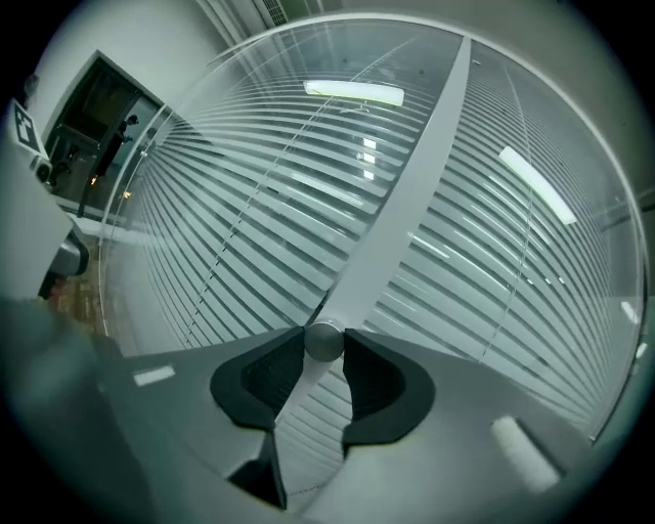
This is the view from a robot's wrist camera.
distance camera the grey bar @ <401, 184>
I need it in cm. 11.9
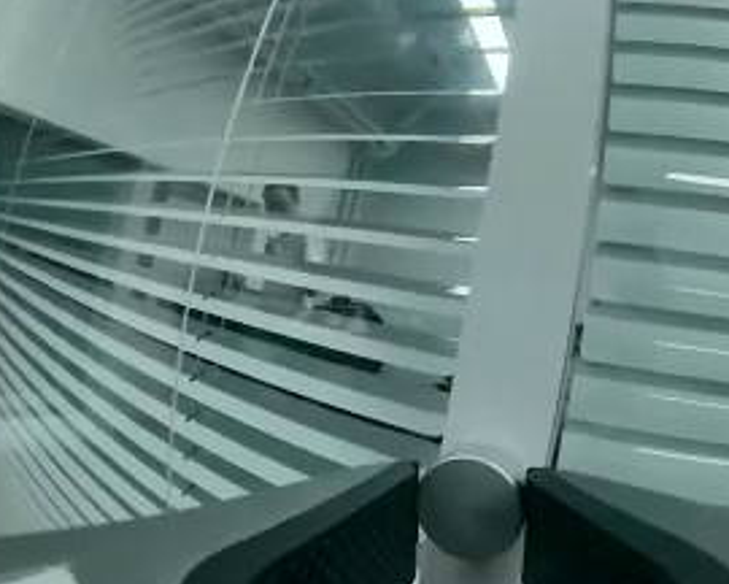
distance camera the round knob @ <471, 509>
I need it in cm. 11.0
